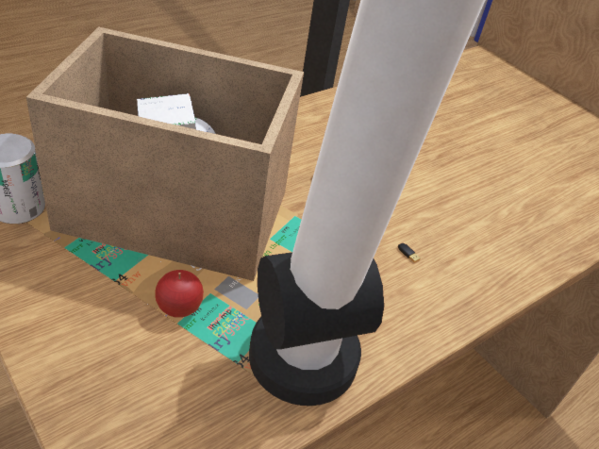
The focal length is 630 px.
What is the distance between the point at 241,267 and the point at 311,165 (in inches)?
11.55

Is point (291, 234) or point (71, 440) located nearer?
point (71, 440)

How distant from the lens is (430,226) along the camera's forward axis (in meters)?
1.012

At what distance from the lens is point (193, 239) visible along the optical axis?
2.775 ft

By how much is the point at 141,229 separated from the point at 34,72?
2139 mm

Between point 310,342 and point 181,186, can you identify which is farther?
point 181,186

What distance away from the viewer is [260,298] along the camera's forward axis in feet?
2.393

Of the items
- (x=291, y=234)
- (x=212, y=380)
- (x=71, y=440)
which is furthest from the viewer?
(x=291, y=234)

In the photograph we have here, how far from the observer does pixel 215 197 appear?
78.9 cm

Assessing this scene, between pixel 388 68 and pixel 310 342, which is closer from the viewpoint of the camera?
pixel 388 68

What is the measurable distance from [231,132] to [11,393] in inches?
41.75

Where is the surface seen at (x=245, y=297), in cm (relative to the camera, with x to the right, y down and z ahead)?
(-7.3, 9.9, 85.3)

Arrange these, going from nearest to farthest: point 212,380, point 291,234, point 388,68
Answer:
point 388,68
point 212,380
point 291,234

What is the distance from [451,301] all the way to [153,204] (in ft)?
1.424

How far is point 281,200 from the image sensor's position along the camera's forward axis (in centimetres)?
99.8

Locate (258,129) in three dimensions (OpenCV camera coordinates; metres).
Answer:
(-0.060, -0.140, 0.937)

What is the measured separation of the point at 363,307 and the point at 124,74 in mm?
510

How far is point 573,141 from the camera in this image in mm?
1259

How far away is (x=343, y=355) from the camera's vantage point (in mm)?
763

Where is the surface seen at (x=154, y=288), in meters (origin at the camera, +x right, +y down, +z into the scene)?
(-0.194, 0.085, 0.843)

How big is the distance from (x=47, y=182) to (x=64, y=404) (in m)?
0.295

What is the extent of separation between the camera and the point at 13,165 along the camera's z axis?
824 mm

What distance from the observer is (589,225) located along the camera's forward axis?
3.506 feet
